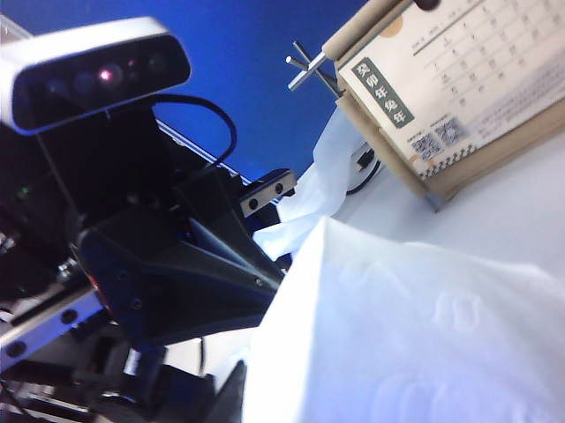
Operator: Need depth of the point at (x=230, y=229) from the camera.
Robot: about 16.9 cm
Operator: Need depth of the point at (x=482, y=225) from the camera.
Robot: about 30.1 cm
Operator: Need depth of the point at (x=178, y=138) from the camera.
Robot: about 52.3 cm
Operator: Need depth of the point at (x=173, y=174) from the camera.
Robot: about 18.5 cm
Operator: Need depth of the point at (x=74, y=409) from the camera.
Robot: about 37.9 cm
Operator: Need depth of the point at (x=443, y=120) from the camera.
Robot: about 30.1 cm
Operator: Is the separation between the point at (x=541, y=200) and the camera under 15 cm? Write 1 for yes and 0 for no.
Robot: 0
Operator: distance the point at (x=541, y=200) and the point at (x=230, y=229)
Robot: about 22.3 cm
